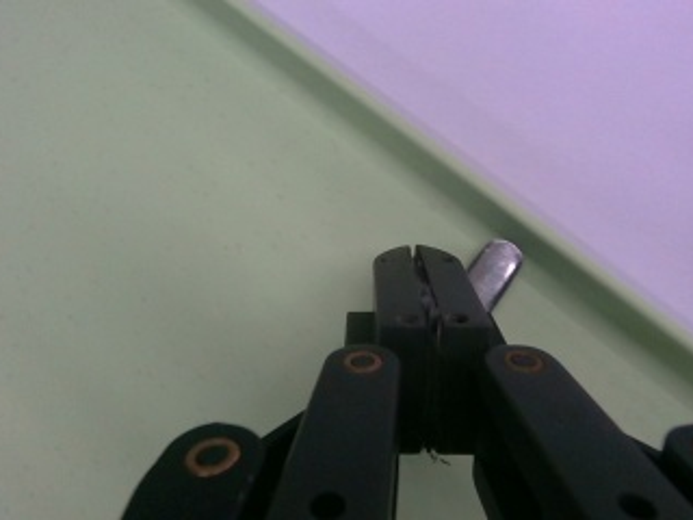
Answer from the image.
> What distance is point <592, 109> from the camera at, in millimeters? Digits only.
124
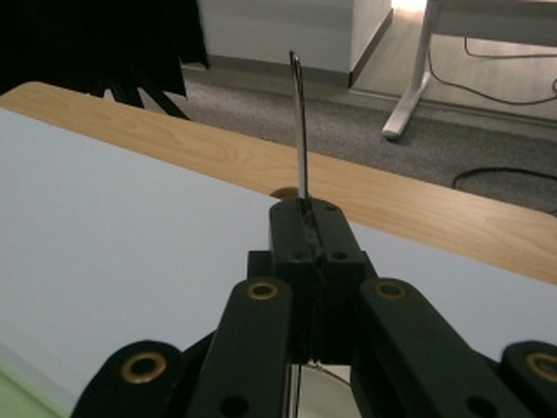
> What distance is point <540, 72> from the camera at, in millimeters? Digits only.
1635
